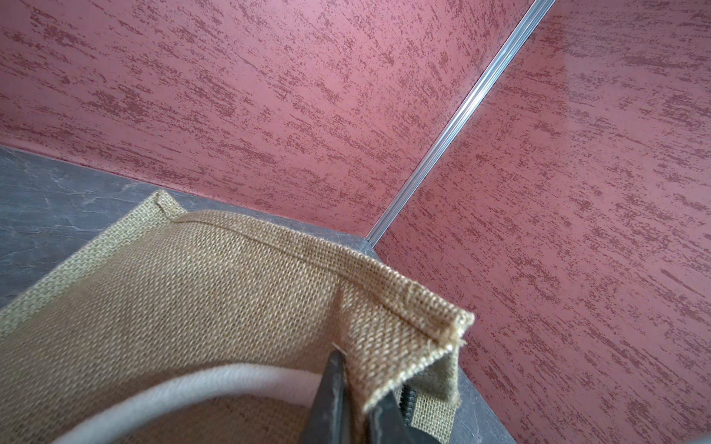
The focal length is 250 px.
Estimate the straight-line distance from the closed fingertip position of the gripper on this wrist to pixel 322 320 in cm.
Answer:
2.8

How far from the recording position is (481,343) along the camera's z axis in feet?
2.246

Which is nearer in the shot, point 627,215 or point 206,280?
point 206,280

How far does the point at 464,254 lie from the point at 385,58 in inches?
21.71

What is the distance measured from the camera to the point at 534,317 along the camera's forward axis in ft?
2.028

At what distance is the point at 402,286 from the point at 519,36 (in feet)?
3.200

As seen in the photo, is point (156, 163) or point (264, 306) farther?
point (156, 163)

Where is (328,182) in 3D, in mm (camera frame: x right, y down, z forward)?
(-71, -105, 731)

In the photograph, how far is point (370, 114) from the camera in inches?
26.19

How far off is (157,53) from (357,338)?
530mm

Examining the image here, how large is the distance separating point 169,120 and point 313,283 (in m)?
0.501

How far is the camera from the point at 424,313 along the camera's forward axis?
0.088m

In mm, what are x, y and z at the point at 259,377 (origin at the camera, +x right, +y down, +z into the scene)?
(-39, 61, 104)

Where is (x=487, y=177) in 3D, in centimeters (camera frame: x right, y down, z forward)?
(40.8, -12.3, 75.8)

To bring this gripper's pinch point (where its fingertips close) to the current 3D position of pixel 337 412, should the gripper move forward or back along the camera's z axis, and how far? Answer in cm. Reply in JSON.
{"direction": "back", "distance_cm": 3.0}

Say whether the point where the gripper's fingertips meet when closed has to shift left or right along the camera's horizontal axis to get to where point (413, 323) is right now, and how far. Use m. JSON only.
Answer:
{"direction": "right", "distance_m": 0.022}

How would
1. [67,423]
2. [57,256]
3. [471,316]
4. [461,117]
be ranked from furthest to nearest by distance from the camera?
1. [461,117]
2. [57,256]
3. [67,423]
4. [471,316]

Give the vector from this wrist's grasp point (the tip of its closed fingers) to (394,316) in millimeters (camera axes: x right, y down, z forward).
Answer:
(17, -17, 1)

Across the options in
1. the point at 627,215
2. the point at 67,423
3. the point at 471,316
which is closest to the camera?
the point at 471,316

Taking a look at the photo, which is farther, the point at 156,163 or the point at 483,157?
the point at 483,157

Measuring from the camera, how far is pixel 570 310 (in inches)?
22.69

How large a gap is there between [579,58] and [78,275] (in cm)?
101.2

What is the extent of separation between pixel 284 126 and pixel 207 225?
0.461m

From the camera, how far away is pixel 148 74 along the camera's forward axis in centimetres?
41.1

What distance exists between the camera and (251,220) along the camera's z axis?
0.519ft

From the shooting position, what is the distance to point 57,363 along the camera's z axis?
114 millimetres

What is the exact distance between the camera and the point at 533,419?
58.5cm
